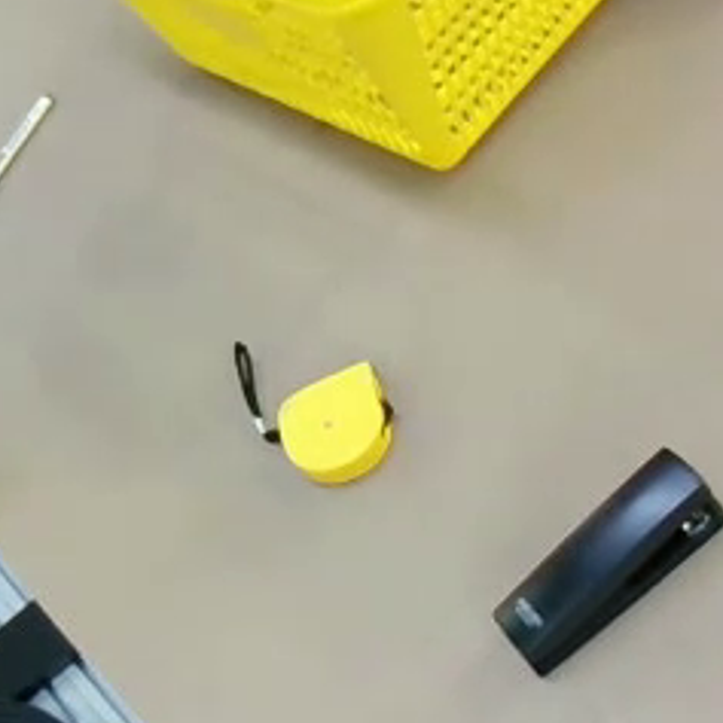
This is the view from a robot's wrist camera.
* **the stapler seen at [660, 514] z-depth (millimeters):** 467
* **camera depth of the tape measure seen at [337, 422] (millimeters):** 593
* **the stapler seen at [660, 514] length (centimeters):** 11.2
